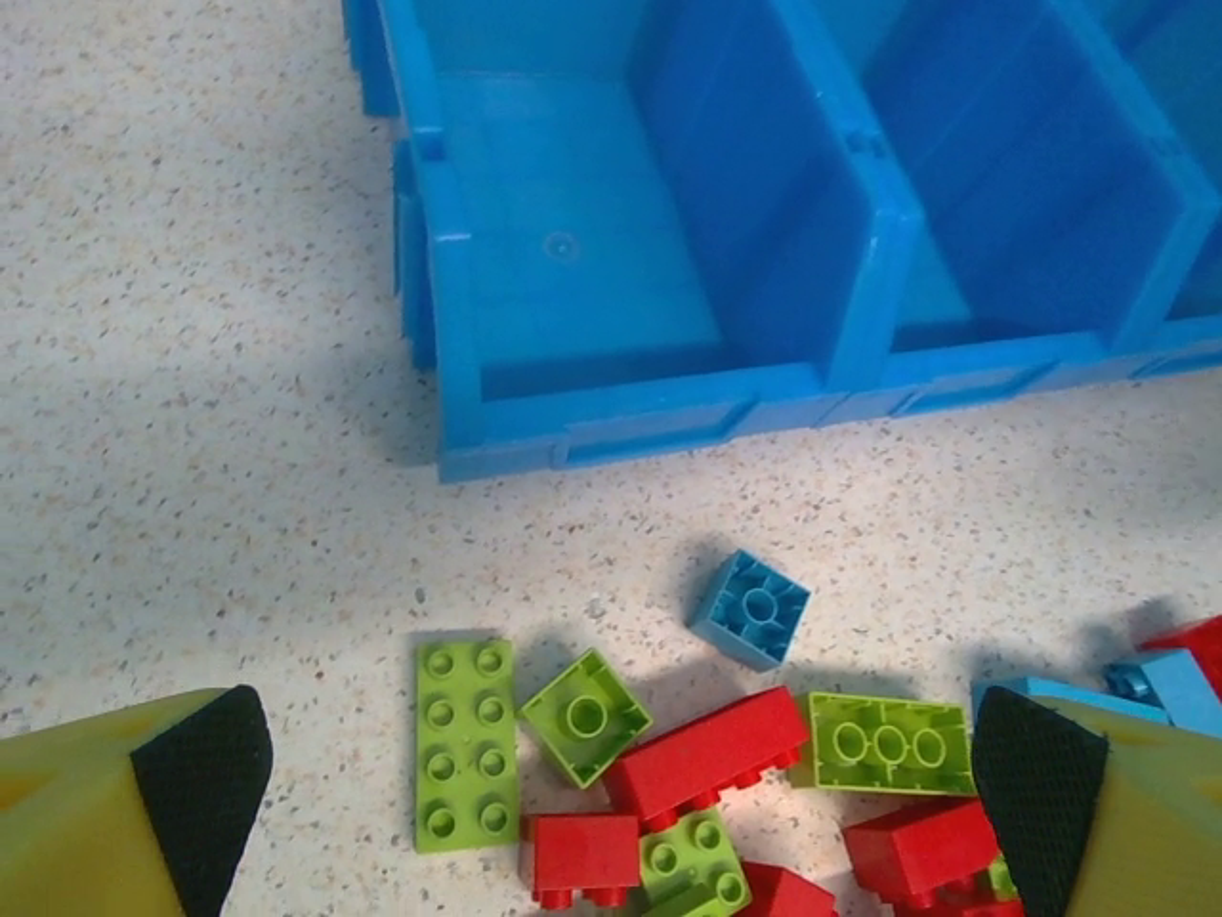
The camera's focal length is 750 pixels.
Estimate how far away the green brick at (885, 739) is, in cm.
26.1
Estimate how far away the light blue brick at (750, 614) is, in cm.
28.1
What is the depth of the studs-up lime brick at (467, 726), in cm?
22.7
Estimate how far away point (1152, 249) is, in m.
0.312
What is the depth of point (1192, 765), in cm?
7.0
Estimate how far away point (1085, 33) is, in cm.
32.9
